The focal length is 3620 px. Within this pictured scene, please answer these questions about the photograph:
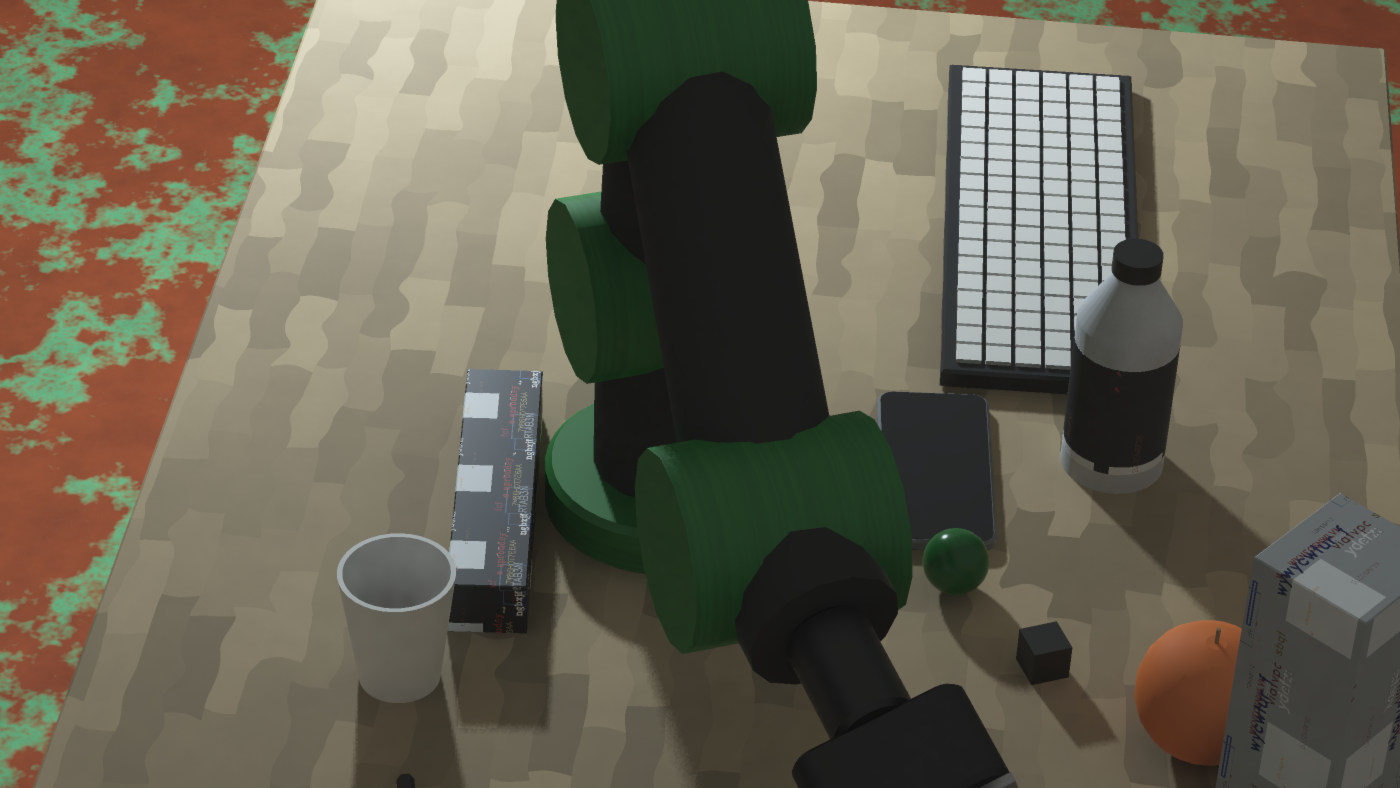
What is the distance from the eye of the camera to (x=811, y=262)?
7.932ft

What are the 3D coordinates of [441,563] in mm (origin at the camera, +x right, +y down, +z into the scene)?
(-147, 96, 2060)

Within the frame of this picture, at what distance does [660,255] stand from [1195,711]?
395mm

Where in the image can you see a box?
[496,501]

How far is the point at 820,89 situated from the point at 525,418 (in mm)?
470

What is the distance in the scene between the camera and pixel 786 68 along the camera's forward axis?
1.96 metres

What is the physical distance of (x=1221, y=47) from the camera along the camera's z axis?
103.90 inches

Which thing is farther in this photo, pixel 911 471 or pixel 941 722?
pixel 911 471

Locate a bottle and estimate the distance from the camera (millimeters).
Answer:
(1122,375), 2181 millimeters

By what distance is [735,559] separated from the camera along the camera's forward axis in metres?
1.84

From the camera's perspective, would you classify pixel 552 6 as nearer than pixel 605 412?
No

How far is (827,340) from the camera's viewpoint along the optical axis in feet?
7.71

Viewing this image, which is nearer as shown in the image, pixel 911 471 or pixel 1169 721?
pixel 1169 721

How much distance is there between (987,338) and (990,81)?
30.0 cm

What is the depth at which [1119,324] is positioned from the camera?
2.17 metres

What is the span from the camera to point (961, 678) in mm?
2103

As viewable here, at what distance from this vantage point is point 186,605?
6.997 feet

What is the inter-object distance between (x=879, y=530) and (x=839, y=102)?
0.76m

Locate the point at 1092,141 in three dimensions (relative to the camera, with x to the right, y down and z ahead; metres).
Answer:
(0.272, -0.175, 2.509)
